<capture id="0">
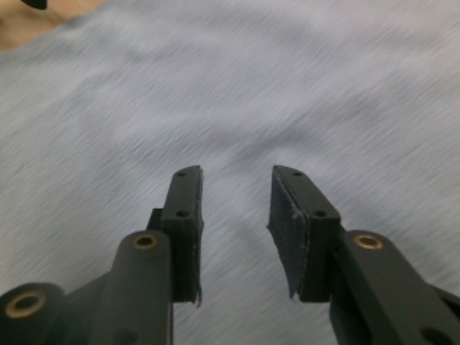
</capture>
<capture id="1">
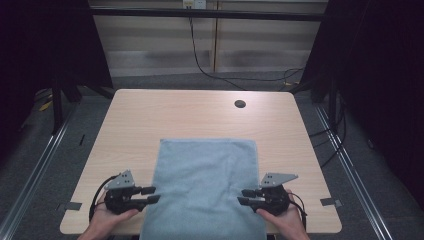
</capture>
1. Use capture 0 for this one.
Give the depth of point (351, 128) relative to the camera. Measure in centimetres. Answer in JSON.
{"estimate_cm": 18}
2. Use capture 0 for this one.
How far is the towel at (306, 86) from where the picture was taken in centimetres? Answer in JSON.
{"estimate_cm": 20}
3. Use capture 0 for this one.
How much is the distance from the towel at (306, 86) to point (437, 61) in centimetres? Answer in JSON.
{"estimate_cm": 8}
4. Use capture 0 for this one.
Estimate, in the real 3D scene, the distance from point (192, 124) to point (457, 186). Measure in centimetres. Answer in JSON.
{"estimate_cm": 14}
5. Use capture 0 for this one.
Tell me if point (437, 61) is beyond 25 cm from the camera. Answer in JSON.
{"estimate": false}
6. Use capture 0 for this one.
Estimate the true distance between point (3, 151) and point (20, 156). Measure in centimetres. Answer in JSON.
{"estimate_cm": 2}
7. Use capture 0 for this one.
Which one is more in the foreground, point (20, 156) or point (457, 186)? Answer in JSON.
{"estimate": "point (457, 186)"}
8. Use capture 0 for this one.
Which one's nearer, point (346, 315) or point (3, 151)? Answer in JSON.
{"estimate": "point (346, 315)"}
